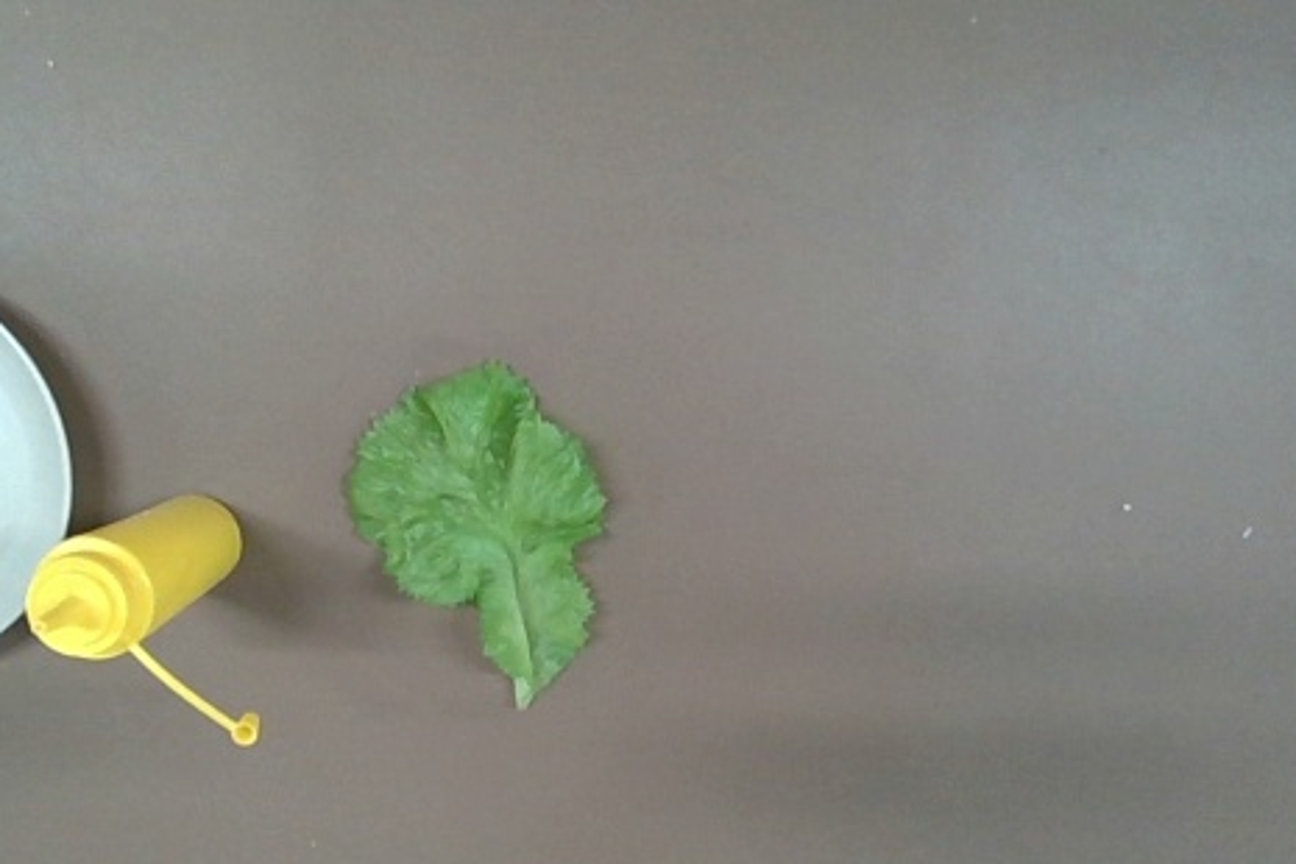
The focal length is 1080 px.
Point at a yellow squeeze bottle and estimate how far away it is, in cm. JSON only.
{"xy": [124, 578], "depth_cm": 40.2}
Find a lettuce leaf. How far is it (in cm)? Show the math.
Pixel: (477, 494)
Edges: (391, 413), (592, 614)
Size in the image = √((592 − 391)² + (614 − 413)²) = 284 px
True size ≈ 14.1 cm
Distance from the camera = focal length × true size ÷ size in the image = 1080 × 14.1 ÷ 284 = 53.6 cm
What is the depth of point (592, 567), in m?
0.55
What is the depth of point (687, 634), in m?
0.56
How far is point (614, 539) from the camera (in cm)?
54.7
